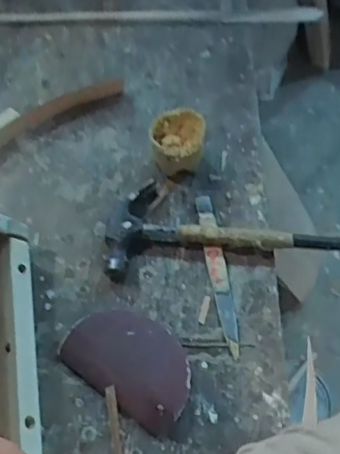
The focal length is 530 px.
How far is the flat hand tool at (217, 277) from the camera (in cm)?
52.0
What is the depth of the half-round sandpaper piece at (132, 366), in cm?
47.3
